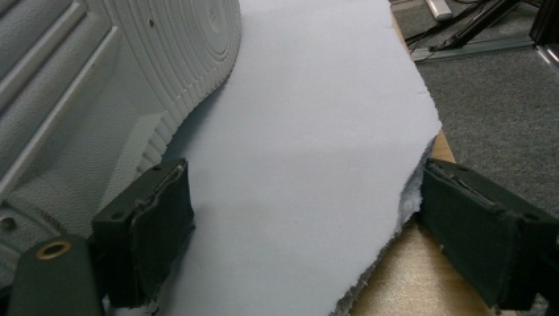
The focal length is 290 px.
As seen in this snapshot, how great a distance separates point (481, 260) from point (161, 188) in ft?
0.269

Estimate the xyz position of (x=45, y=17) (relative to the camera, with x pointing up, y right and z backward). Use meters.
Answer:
(0.034, -0.056, -0.068)

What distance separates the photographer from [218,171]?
11.6cm

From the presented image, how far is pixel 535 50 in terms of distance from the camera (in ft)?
3.374

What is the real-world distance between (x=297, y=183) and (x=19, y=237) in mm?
78

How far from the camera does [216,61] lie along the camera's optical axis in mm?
147

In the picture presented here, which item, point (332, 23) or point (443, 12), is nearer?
point (332, 23)

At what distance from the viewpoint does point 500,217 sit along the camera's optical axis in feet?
0.205

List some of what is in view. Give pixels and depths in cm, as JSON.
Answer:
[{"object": "white sneaker", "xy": [79, 73], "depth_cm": 7.7}]

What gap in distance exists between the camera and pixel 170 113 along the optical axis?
11.1cm

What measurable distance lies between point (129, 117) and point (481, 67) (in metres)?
1.272

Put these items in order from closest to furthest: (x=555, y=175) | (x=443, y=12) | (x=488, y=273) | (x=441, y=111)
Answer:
1. (x=488, y=273)
2. (x=555, y=175)
3. (x=441, y=111)
4. (x=443, y=12)

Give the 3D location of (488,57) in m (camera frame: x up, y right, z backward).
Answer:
(0.380, 0.787, -1.061)

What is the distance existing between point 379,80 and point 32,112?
12.5 cm

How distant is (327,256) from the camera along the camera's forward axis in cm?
8.7

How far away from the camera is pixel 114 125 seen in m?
0.089

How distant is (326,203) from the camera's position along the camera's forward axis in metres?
0.098

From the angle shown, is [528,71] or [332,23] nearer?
[332,23]
